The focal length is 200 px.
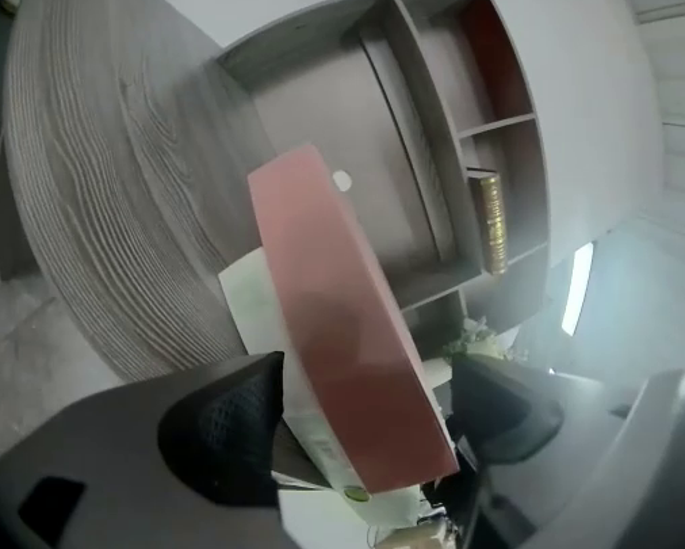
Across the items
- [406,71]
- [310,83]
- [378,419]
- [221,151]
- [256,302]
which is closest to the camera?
[378,419]

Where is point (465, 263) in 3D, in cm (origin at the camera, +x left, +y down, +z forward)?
(-30.8, -2.4, 45.9)

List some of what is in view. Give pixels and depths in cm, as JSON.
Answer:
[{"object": "pink binder", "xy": [339, 319], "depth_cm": 10.9}]

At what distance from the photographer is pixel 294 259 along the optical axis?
12.0cm

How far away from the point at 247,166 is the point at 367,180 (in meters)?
0.268

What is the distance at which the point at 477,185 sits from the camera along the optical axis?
29.0 centimetres

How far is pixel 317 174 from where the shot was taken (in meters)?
0.123

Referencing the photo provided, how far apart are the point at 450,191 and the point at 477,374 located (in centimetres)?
43.6

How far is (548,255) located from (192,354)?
68.6cm

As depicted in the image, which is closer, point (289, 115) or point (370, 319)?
point (370, 319)

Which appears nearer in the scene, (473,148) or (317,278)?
(317,278)

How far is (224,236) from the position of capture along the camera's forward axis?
0.186 m

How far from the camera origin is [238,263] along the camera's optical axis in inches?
5.85

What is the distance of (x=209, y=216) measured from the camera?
6.80 inches

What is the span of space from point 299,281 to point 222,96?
1.133 feet

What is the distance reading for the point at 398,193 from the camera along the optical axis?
44.7 cm

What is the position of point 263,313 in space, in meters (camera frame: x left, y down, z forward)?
(0.057, 0.028, 0.143)

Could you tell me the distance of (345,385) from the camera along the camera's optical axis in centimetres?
10.4
